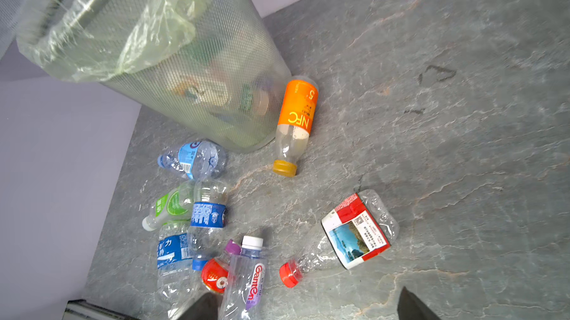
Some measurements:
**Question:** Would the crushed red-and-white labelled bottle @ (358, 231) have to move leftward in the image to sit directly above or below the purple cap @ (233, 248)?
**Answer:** Yes

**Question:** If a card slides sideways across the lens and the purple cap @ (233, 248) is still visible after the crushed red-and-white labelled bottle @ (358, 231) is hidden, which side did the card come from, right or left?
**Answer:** Right

